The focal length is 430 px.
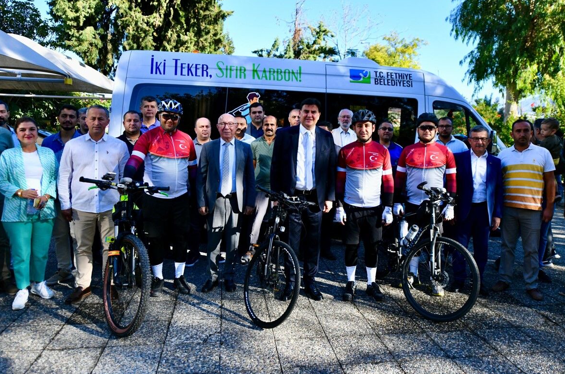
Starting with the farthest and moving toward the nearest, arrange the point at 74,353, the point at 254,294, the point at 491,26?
1. the point at 491,26
2. the point at 254,294
3. the point at 74,353

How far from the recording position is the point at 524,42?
19392mm

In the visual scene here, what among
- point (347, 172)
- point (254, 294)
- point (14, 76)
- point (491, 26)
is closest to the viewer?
point (254, 294)

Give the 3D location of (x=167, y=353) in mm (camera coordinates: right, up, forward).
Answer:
(-881, -1273, 3310)

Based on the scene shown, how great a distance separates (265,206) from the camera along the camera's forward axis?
19.5ft

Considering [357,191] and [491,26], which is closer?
[357,191]

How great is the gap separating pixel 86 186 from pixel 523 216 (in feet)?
15.7

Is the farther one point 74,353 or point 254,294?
point 254,294

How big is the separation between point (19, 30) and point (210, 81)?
2021 cm

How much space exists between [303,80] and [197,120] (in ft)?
8.26

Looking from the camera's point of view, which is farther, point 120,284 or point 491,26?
point 491,26

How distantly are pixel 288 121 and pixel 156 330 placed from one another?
13.4 ft

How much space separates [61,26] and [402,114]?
1991cm

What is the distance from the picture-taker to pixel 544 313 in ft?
14.3

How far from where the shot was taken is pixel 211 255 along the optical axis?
191 inches

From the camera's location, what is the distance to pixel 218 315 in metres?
4.09

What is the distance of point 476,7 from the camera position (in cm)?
2020

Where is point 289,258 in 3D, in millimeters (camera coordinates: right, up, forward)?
(57, -630, 3802)

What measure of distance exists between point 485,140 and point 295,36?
24828mm

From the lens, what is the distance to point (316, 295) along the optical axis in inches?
180

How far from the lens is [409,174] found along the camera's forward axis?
15.9 ft

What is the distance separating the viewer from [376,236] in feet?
15.3

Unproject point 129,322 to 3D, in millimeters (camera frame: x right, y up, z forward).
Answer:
(-1256, -1112, 3555)
